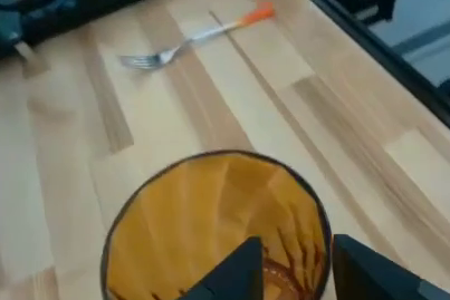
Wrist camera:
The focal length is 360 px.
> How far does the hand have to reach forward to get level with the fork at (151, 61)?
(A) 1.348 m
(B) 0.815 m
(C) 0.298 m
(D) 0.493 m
C
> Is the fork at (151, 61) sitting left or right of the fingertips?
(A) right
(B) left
B
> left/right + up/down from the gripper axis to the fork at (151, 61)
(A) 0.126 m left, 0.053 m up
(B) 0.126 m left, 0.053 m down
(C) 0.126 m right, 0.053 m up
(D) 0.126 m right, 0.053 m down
A
